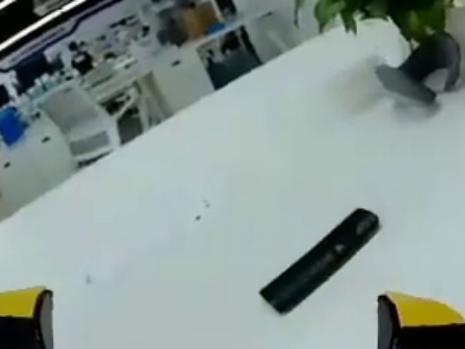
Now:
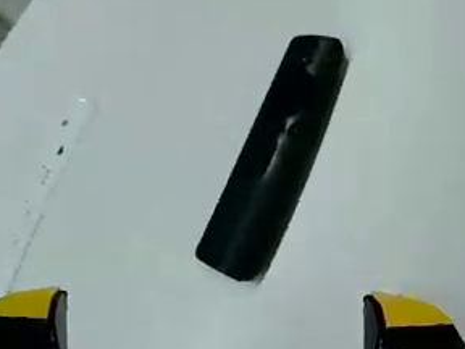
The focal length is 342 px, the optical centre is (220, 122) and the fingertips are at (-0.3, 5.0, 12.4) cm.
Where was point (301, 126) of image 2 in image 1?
[341, 252]
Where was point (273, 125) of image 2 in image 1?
[329, 245]
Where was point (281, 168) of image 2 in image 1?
[323, 267]
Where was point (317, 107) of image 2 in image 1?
[352, 247]
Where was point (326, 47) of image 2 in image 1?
[370, 220]
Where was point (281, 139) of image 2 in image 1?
[329, 255]
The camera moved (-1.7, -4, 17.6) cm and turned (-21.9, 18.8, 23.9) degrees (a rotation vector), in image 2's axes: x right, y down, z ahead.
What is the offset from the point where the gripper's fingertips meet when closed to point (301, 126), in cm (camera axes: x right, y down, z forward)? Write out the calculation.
Same point in image 1: (341, 252)
Lens distortion: too large to triangulate
Estimated depth ≈ 19.4 cm
Right of the camera = (x - centre x) * depth / focal length = (301 - 220) * 19.4 / 342 = 4.6 cm
Down from the camera = (y - centre y) * depth / focal length = (126 - 122) * 19.4 / 342 = 0.2 cm
Offset = (right, down, depth) - fingertips = (4.6, 0.2, 19.4) - (-0.3, 5.0, 12.4) = (4.9, -4.8, 7.0) cm
Between the fingers? no
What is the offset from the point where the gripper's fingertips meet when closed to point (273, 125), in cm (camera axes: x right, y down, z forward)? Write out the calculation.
Same point in image 1: (329, 245)
Lens distortion: too large to triangulate
Estimated depth ≈ 20.1 cm
Right of the camera = (x - centre x) * depth / focal length = (273 - 220) * 20.1 / 342 = 3.1 cm
Down from the camera = (y - centre y) * depth / focal length = (125 - 122) * 20.1 / 342 = 0.2 cm
Offset = (right, down, depth) - fingertips = (3.1, 0.2, 20.1) - (-0.3, 5.0, 12.4) = (3.4, -4.8, 7.7) cm
Between the fingers? no
